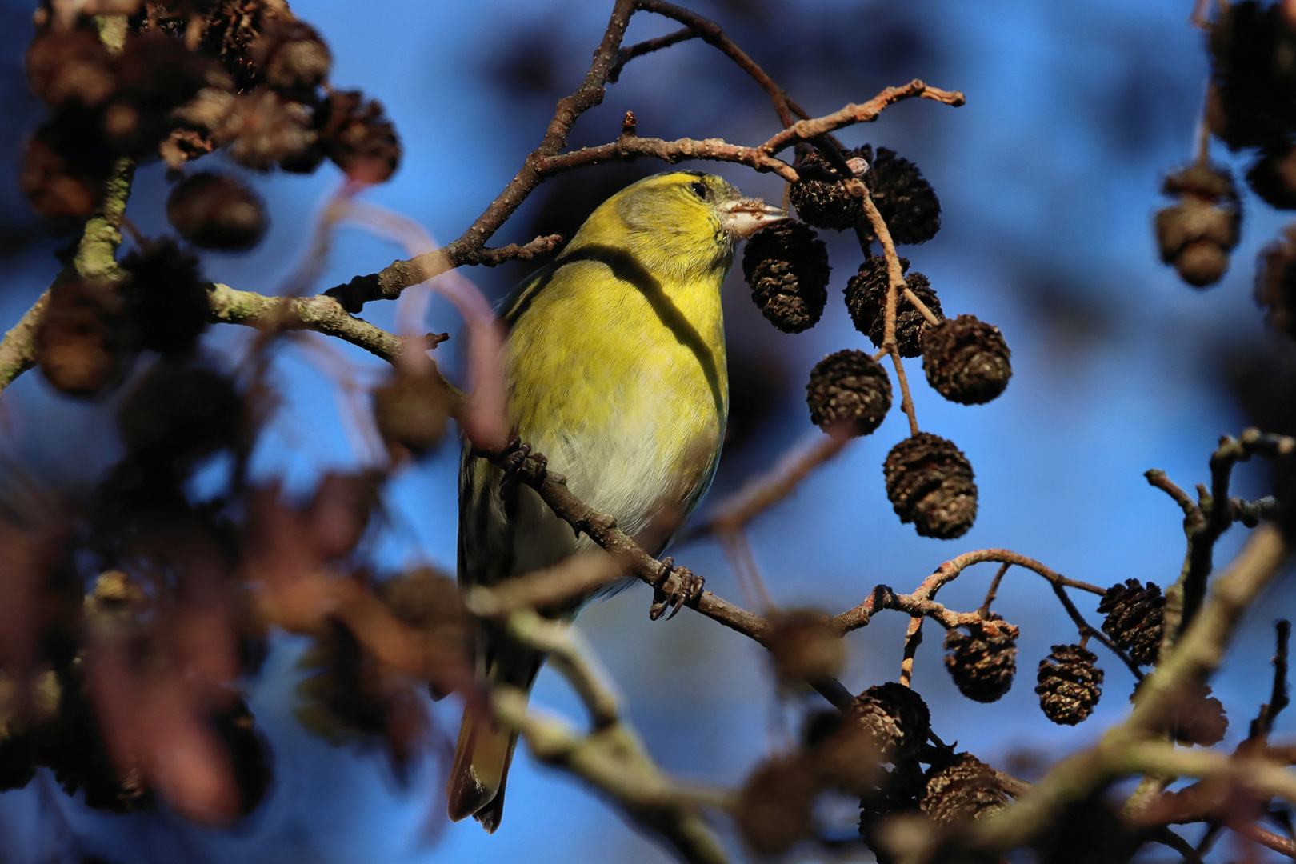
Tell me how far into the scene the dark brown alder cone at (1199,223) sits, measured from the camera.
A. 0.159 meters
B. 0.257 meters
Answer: B
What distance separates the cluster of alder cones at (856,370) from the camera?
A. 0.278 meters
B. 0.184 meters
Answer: A
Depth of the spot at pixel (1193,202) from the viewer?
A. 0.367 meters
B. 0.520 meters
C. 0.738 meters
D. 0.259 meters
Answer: D
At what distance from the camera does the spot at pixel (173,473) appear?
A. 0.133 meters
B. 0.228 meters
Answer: B
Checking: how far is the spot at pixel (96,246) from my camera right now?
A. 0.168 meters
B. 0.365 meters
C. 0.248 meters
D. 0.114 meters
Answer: C
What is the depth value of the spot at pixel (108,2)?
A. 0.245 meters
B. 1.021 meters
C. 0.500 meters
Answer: A
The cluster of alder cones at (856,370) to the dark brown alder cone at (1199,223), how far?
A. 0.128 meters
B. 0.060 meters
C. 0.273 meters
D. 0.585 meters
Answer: B
